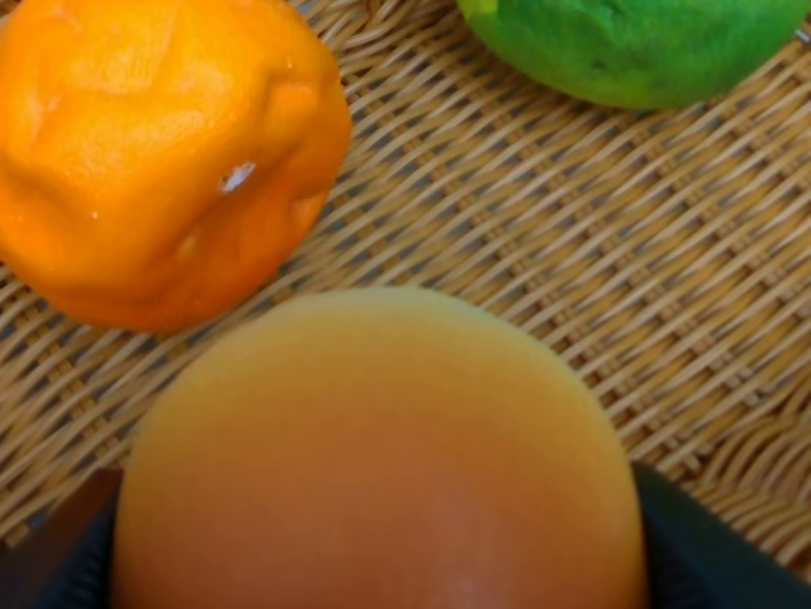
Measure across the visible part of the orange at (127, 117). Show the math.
Real size ~ 6.9 cm
Edges: (7, 21), (292, 249)
Size in pixels = sqrt((292 - 7)**2 + (249 - 21)**2) = 365 px
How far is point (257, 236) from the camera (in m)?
0.18
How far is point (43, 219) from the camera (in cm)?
15.7
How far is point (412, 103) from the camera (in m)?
0.22
